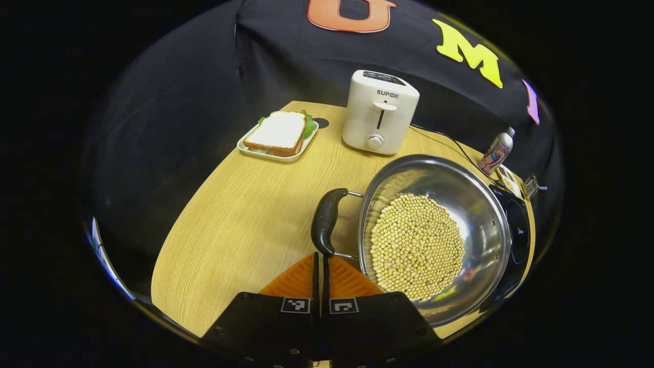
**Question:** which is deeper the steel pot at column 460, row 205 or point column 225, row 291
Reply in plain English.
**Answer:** It would be the steel pot at column 460, row 205.

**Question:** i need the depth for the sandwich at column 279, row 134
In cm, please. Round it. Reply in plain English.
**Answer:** About 26 cm from the camera.

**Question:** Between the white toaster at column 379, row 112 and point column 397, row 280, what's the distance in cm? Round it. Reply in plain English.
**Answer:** ~27 cm

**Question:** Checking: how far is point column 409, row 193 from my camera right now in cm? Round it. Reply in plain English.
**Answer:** I'd estimate 23 cm.

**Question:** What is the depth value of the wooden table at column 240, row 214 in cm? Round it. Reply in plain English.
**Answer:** Somewhere near 20 cm.

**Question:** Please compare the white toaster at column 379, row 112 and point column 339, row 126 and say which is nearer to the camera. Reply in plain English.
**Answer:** The white toaster at column 379, row 112 is the nearer one.

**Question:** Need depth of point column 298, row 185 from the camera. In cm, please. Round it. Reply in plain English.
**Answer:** Estimated at 24 cm.

